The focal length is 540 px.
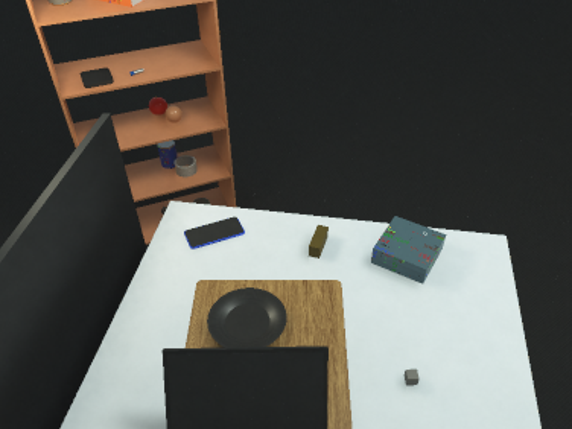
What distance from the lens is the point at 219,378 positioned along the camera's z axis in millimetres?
1045

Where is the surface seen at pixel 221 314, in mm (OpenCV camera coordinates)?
(-155, 242, 1306)

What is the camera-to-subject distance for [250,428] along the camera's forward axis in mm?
1061

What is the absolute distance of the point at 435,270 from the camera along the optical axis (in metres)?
1.417

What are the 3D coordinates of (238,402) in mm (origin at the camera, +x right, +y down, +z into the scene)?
(-93, 369, 1053)

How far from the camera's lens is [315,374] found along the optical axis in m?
1.044

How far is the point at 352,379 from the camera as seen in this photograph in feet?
3.866

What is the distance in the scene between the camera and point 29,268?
1.173 metres

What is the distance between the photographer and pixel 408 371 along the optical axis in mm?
1161

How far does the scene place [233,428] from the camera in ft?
3.482

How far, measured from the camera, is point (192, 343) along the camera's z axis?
49.45 inches
